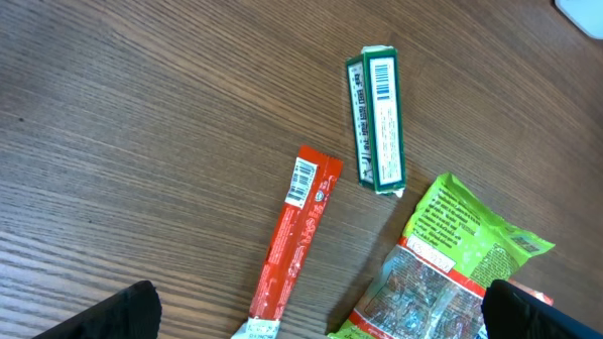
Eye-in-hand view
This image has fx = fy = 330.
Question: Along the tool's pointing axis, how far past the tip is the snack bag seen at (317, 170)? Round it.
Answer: About 15 cm.

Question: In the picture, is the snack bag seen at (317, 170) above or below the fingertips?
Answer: Above.

